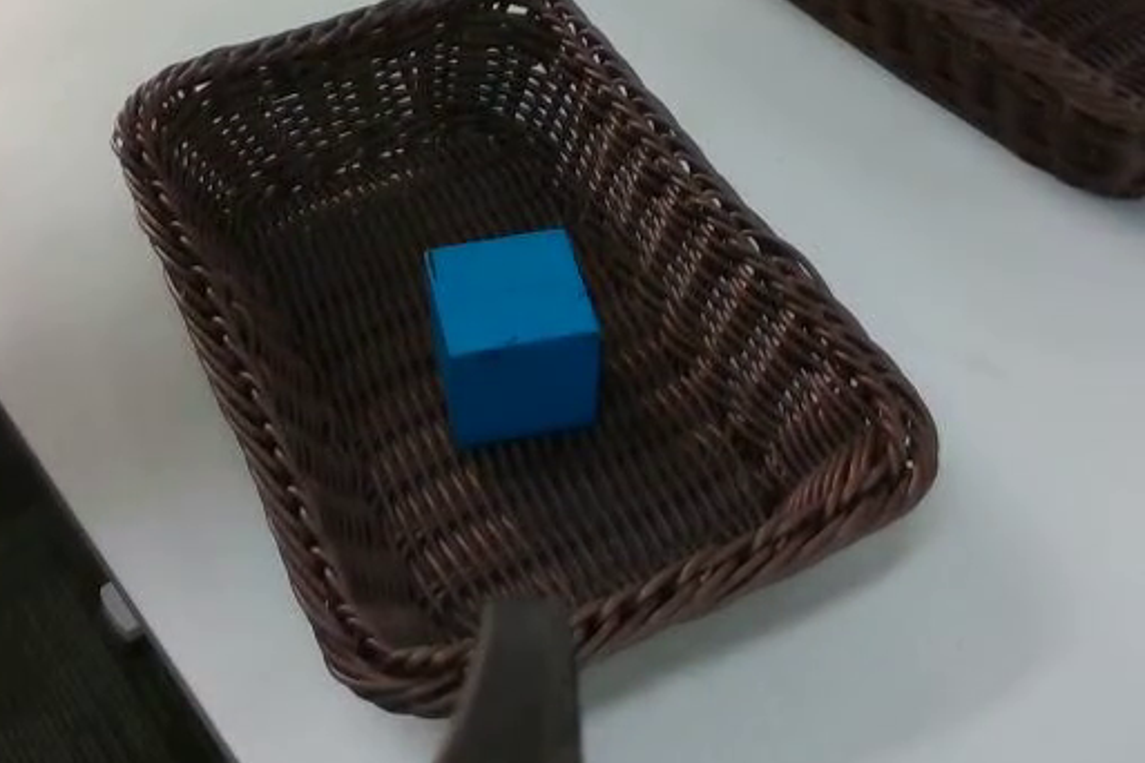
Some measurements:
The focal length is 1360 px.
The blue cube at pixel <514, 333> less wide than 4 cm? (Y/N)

N.

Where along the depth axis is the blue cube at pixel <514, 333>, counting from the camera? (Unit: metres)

0.441 m.

